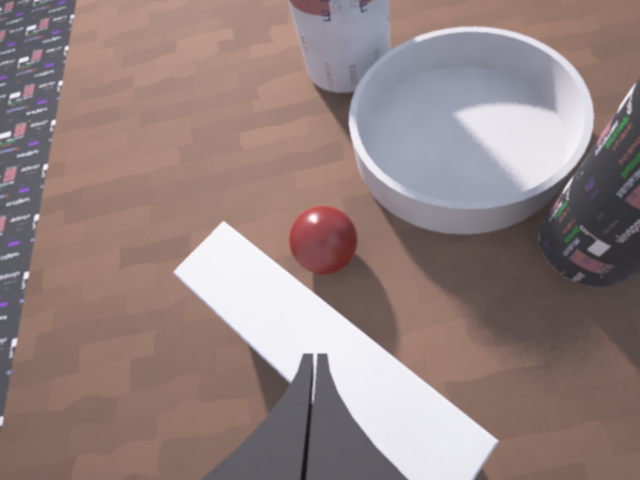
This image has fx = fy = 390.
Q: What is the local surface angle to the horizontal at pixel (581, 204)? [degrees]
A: 90°
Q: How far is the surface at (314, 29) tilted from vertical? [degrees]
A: 0°
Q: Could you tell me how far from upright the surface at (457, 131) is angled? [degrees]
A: 90°
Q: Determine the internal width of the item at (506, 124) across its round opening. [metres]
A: 0.13 metres
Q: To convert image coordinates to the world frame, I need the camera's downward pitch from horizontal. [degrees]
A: 62°
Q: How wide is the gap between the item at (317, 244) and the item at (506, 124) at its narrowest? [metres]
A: 0.03 metres
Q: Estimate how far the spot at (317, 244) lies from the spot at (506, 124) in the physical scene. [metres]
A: 0.16 metres
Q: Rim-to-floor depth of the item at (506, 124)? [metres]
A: 0.03 metres
